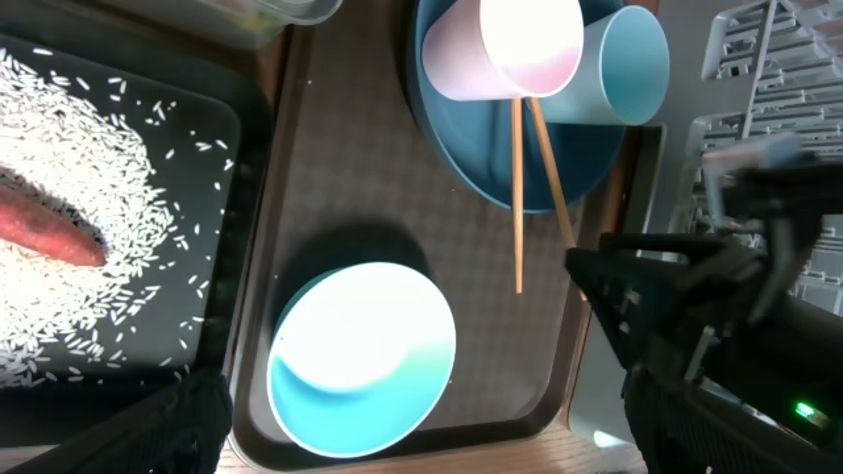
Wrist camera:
Prompt: Does the carrot at column 36, row 229 appear on the right-hand side relative to the gripper? Yes or no?
Response: No.

Prompt: Would the carrot at column 36, row 229 remain out ahead of the end effector after it moves 5 cm forward? Yes or no?
Response: Yes.

